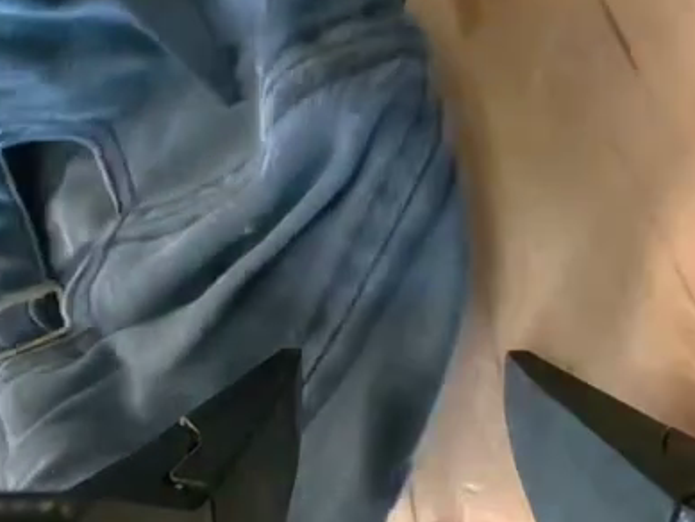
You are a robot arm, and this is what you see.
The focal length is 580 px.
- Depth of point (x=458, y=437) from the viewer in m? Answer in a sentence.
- That's 0.111 metres.
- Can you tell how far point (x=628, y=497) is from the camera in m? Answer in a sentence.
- I'd estimate 0.066 metres.
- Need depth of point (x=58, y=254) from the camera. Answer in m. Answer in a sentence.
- The camera is 0.165 metres from point (x=58, y=254).
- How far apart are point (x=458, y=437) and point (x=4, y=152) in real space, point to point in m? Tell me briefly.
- roughly 0.147 metres
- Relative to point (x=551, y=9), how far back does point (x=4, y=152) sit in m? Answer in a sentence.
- It's 0.057 metres farther away.
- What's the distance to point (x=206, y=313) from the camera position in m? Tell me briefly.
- Around 0.129 metres.
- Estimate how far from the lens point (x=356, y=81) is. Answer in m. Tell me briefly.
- Somewhere near 0.113 metres.
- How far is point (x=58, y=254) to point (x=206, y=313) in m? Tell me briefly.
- 0.063 metres
